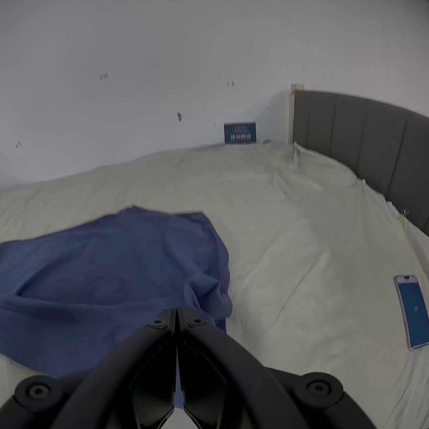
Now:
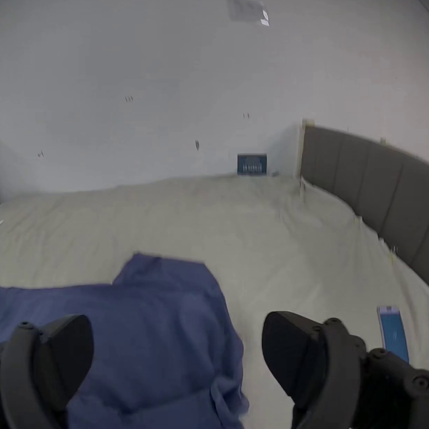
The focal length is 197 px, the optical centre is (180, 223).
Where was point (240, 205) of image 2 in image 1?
[234, 173]
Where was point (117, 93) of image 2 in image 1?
[94, 71]
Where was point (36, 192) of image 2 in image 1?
[18, 184]
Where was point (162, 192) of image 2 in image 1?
[150, 167]
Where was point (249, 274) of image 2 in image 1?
[256, 243]
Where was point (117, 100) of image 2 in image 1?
[94, 78]
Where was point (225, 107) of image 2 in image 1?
[208, 76]
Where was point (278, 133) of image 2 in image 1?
[264, 101]
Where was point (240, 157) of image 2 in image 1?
[227, 126]
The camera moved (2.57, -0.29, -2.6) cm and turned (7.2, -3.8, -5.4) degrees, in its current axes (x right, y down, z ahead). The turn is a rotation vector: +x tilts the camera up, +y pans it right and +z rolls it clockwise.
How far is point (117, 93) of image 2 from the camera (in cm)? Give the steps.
Match in image 1: (94, 71)
Lens distortion: too large to triangulate
Depth by eye ≈ 84.2 cm
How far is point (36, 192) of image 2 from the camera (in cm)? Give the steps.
Match in image 1: (18, 184)
Lens distortion: too large to triangulate
Depth by eye ≈ 112.3 cm
